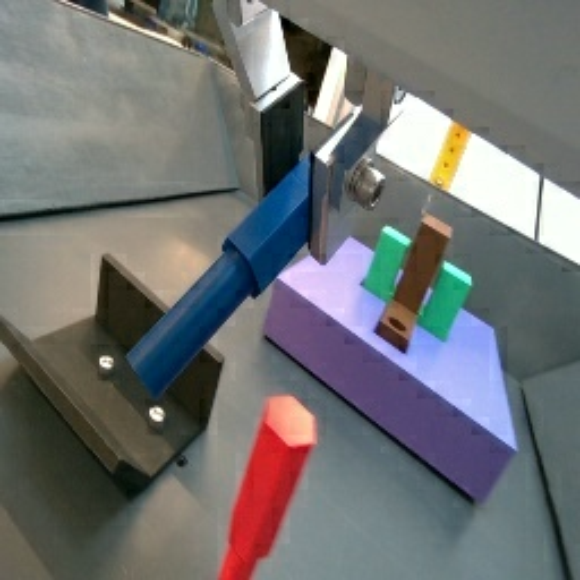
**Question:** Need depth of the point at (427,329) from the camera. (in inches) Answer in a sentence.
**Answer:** The z-distance from the camera to the point at (427,329) is 15.3 in.

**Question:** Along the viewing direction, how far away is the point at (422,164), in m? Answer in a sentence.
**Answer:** The point at (422,164) is at a depth of 0.687 m.

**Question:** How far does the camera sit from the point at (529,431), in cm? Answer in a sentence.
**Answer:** Seen from the camera, the point at (529,431) lies at a depth of 43.2 cm.

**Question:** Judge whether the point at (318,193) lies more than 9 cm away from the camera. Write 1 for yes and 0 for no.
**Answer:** 1

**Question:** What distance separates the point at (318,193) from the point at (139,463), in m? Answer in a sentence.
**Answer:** The real-world distance between the point at (318,193) and the point at (139,463) is approximately 0.171 m.

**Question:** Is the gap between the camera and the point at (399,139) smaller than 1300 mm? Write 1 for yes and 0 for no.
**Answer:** 1

